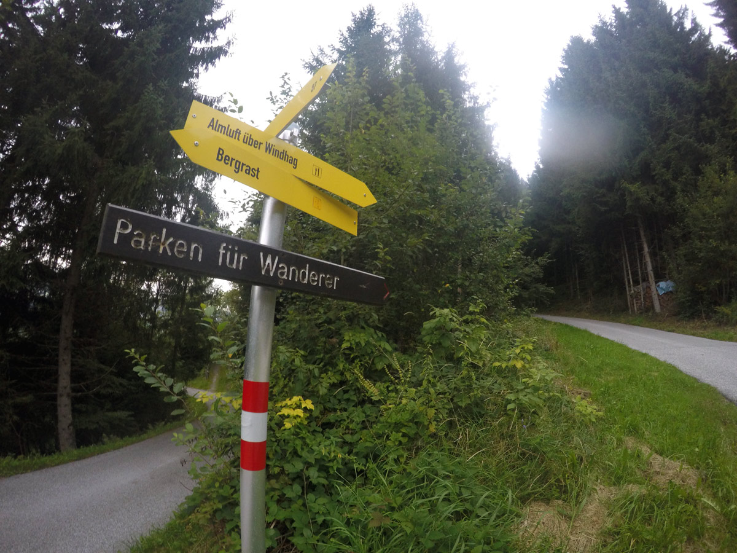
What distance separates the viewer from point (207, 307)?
8.09 feet

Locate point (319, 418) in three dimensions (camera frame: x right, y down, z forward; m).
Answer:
(-0.38, 1.08, 3.38)

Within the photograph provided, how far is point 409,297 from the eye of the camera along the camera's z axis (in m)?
4.62

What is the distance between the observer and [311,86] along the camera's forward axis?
7.00ft

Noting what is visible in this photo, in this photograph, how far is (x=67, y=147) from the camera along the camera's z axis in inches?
321

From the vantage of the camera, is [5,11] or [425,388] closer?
[425,388]

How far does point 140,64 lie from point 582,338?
11.4m

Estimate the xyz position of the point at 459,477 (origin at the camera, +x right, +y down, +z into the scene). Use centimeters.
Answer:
(58, 127, 282)

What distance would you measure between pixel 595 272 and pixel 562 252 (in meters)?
5.58

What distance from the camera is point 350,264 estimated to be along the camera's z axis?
4332 millimetres

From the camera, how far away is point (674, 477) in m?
3.03

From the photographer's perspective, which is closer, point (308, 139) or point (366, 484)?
point (366, 484)

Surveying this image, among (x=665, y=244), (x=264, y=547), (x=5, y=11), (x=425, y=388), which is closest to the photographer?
(x=264, y=547)

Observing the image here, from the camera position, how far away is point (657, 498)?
8.94 ft

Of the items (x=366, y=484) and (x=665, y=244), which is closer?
(x=366, y=484)

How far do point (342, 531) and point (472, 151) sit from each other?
17.5ft

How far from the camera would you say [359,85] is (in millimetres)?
4770

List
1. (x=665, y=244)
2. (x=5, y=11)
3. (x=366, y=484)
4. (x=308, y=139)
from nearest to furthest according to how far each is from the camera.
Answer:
(x=366, y=484) < (x=308, y=139) < (x=5, y=11) < (x=665, y=244)

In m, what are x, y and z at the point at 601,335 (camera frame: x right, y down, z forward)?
(6.17, 1.57, 11.74)

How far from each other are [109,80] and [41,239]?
3.63 meters

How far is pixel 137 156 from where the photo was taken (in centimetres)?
954

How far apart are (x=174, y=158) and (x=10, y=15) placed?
404 cm

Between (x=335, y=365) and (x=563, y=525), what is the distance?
6.36ft
